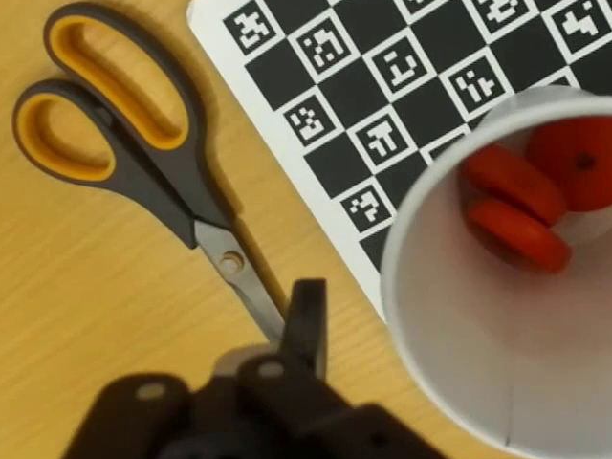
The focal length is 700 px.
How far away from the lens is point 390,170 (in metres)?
0.262

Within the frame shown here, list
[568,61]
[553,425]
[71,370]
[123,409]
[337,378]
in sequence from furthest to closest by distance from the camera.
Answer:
[71,370]
[337,378]
[568,61]
[553,425]
[123,409]

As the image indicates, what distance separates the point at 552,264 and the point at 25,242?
0.230 meters

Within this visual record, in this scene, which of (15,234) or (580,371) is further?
(15,234)

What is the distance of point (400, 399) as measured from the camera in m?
0.320

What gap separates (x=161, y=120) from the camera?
28.5 cm

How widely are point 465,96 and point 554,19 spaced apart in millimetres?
39

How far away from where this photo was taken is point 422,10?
238mm

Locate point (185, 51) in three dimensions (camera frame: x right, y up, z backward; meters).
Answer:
(-0.046, 0.069, -0.273)

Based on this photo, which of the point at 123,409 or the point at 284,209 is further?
the point at 284,209

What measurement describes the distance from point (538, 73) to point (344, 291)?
12.2 centimetres

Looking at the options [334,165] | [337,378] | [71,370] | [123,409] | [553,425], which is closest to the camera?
[123,409]

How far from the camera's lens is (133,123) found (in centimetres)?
28.0

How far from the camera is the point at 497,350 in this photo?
7.77 inches

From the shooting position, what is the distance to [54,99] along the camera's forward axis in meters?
0.285

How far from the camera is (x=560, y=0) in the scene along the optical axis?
226mm

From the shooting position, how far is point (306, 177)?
27.1 centimetres

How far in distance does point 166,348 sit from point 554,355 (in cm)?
19.4

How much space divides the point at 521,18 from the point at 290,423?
17.9cm

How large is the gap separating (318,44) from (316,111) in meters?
0.024

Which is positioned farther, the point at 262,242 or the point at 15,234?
the point at 15,234

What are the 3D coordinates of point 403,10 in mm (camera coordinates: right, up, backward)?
(34, 76, -240)

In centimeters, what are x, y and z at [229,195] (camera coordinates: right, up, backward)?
(-3.1, 1.4, -29.5)
